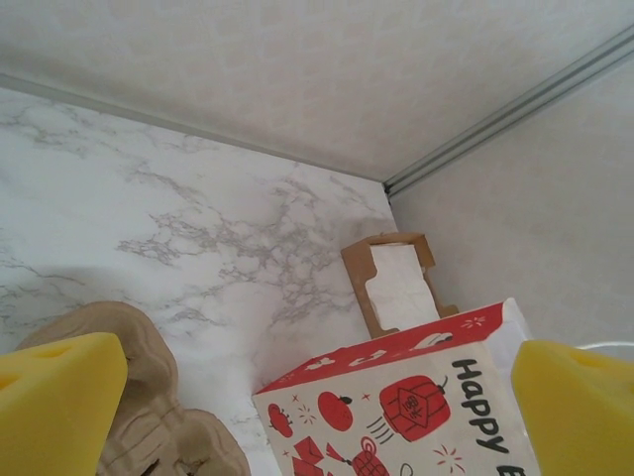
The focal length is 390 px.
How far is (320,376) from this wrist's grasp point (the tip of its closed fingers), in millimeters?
298

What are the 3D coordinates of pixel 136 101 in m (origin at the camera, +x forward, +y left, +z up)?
(0.475, 0.221, 0.166)

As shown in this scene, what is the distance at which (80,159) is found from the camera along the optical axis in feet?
1.325

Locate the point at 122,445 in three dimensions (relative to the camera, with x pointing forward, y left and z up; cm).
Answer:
(27.7, 13.9, -15.1)

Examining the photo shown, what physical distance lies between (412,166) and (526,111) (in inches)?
9.43

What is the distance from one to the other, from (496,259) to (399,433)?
520 mm

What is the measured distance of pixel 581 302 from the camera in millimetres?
636

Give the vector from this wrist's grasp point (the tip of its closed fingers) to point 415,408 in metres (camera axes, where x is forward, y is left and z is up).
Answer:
(0.205, -0.077, -0.104)

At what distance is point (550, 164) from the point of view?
0.680 metres

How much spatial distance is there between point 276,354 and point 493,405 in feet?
0.890

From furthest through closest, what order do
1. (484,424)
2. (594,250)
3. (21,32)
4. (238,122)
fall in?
1. (594,250)
2. (238,122)
3. (21,32)
4. (484,424)

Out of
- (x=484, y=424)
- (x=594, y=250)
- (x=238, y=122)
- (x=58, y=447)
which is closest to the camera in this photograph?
(x=58, y=447)

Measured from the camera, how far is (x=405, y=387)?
30.4 cm

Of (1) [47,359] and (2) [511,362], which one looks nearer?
(1) [47,359]

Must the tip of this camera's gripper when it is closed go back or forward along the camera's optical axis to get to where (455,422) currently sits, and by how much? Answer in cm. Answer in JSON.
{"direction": "forward", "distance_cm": 18.6}

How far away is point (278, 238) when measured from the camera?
558 mm

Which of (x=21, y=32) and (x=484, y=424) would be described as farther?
(x=21, y=32)

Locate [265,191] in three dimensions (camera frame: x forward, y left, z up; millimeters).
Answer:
(578, 74, 66)

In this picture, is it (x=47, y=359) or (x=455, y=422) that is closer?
(x=47, y=359)

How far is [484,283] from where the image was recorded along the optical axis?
0.749 meters

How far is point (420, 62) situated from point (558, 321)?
19.14 inches

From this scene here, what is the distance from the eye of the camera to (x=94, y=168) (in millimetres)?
410

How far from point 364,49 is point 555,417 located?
491 mm

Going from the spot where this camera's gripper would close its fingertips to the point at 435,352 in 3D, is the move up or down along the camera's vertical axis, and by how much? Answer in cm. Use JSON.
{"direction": "down", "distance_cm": 5.6}

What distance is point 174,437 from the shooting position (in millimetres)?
317

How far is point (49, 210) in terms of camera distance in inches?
14.28

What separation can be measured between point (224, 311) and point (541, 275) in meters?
0.556
